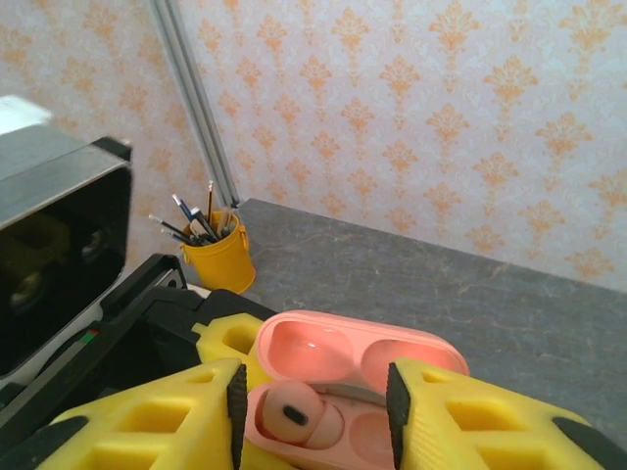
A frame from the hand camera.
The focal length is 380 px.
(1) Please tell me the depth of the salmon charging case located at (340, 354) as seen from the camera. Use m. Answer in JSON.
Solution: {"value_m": 0.113}
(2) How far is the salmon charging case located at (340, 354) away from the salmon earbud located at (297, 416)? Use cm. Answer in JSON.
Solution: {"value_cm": 2.1}
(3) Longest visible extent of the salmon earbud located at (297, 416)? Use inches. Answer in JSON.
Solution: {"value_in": 0.9}
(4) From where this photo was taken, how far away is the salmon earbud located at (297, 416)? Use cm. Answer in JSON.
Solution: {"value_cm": 10.4}
